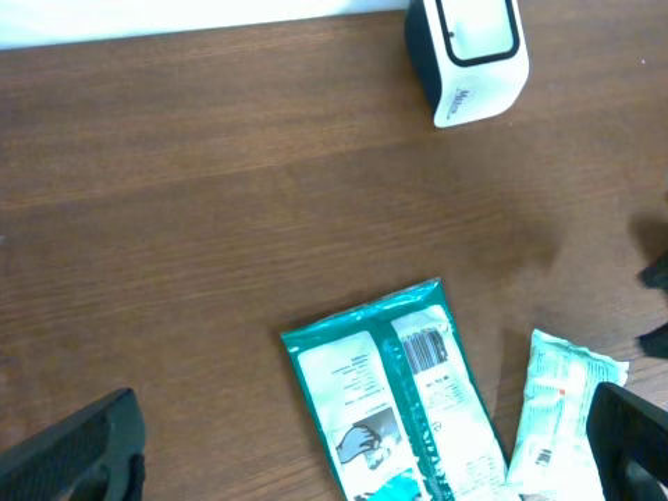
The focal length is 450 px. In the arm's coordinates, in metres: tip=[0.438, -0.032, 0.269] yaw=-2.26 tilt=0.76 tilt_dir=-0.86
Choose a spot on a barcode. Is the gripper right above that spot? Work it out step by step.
Barcode: pixel (425, 345)
Going straight down, the gripper lands at: (311, 392)
Gap right in the picture ≈ 0.090 m
Gap up in the picture ≈ 0.037 m
Picture right, in the arm's axes = (cos(yaw), sin(yaw)) = (cos(-2.26), sin(-2.26)) = (-0.636, -0.772)
Picture up, in the arm's axes = (-sin(yaw), cos(yaw)) = (0.772, -0.636)
Move = gap right × picture right + gap up × picture up = 0.090 × (-0.636, -0.772) + 0.037 × (0.772, -0.636) = (-0.029, -0.093) m
Goal = tip + move = (0.438, -0.032) + (-0.029, -0.093) = (0.409, -0.125) m
Distance to move = √((-0.029)² + (-0.093)²) = 0.097 m
Lined up (within 0.02 m)? 0.097 ≥ 0.02, so no
